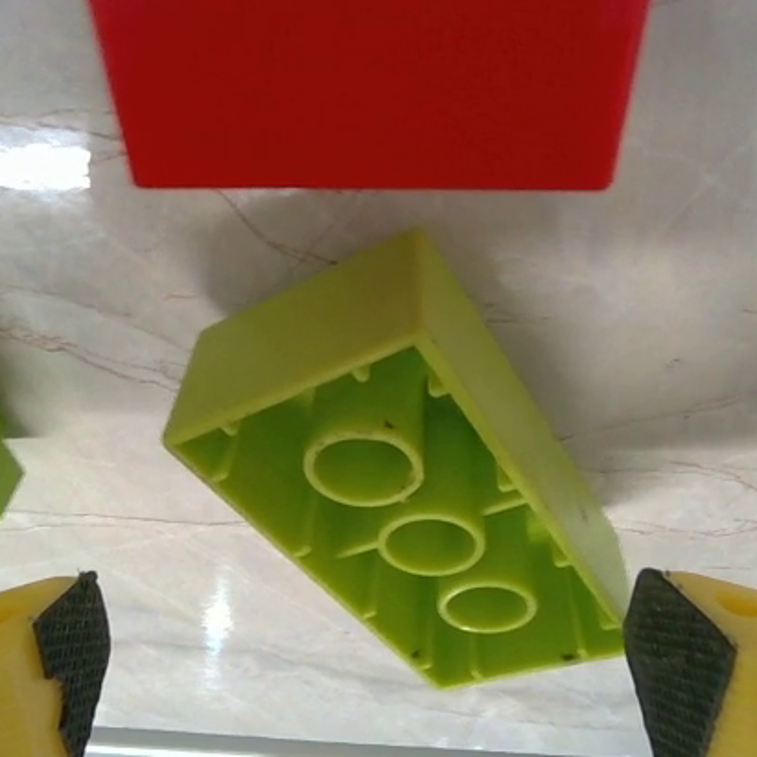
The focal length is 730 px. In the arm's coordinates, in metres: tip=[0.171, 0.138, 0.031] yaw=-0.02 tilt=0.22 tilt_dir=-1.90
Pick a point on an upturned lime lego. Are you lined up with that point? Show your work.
Upturned lime lego: at (400, 468)
Where the gripper would land: (367, 589)
Offset right in the image: about 0.005 m
Offset up in the image: about 0.024 m
Image right, in the arm's axes = (cos(yaw), sin(yaw)) = (cos(-0.02), sin(-0.02)) = (1.000, -0.020)
Image up, in the arm's axes = (-sin(yaw), cos(yaw)) = (0.020, 1.000)
Move = offset right * image right + offset up * image up = 0.005 * (1.000, -0.020) + 0.024 * (0.020, 1.000) = (0.005, 0.024) m
New position = tip + move = (0.171, 0.138) + (0.005, 0.024) = (0.176, 0.162) m
Distance to move = sqrt(0.005^2 + 0.024^2) = 0.025 m
Lined up (within 0.02 m)? 0.025 >= 0.02, so no
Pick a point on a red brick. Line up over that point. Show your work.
Red brick: at (363, 34)
Where the gripper would land: (367, 589)
Offset right in the image: about 0.002 m
Offset up in the image: about 0.073 m
Image right, in the arm's axes = (cos(yaw), sin(yaw)) = (cos(-0.02), sin(-0.02)) = (1.000, -0.020)
Image up, in the arm's axes = (-sin(yaw), cos(yaw)) = (0.020, 1.000)
Move = offset right * image right + offset up * image up = 0.002 * (1.000, -0.020) + 0.073 * (0.020, 1.000) = (0.003, 0.073) m
New position = tip + move = (0.171, 0.138) + (0.003, 0.073) = (0.174, 0.211) m
Distance to move = sqrt(0.003^2 + 0.073^2) = 0.073 m
Lined up already (within 0.02 m)? 0.073 >= 0.02, so no
